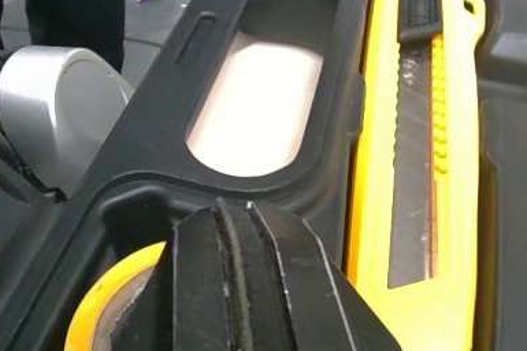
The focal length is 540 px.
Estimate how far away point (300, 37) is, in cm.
16.7
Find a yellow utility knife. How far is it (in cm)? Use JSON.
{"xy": [412, 252], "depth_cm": 11.4}
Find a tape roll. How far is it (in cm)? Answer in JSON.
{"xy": [111, 296], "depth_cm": 8.6}
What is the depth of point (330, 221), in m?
0.119
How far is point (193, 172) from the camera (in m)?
0.113
